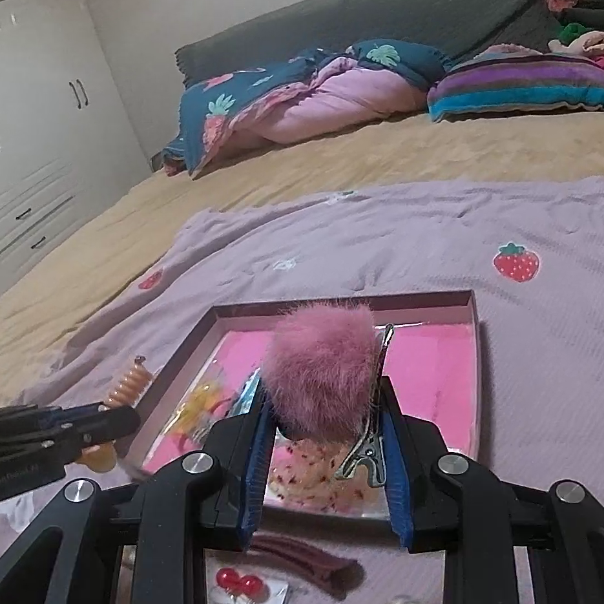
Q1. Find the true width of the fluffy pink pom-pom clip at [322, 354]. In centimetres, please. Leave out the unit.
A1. 3.0

